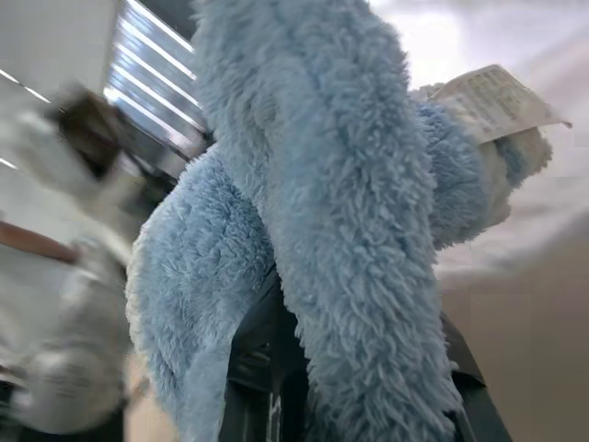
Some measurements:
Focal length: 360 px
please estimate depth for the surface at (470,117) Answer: 8.2 centimeters
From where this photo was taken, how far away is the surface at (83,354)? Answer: 21.6 centimeters
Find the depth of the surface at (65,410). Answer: 21.6 centimeters
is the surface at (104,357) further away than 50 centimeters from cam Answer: nope
